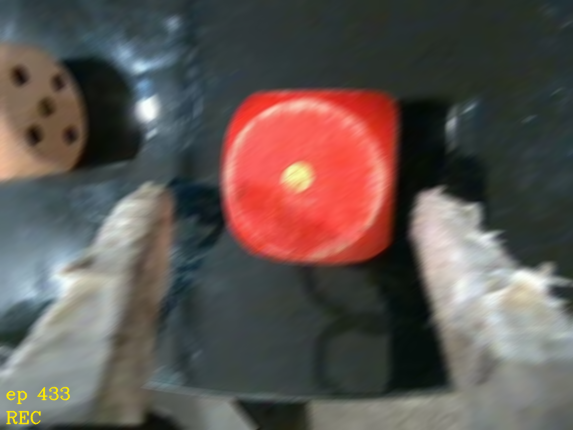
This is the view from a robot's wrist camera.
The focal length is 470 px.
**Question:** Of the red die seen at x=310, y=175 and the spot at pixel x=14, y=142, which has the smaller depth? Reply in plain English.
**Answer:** The red die seen at x=310, y=175 is nearer.

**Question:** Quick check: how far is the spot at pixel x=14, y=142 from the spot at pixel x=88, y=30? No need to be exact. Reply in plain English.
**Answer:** About 0.07m apart.

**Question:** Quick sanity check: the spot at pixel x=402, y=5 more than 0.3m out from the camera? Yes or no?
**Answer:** No

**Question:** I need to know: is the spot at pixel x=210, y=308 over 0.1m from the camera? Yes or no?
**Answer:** Yes

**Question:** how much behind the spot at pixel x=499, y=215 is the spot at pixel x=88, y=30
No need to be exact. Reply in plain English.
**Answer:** My estimate is 0.03m.

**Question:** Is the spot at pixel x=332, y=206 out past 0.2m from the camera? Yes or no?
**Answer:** No

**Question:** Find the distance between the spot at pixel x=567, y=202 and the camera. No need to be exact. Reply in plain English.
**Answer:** 0.17m, roughly.

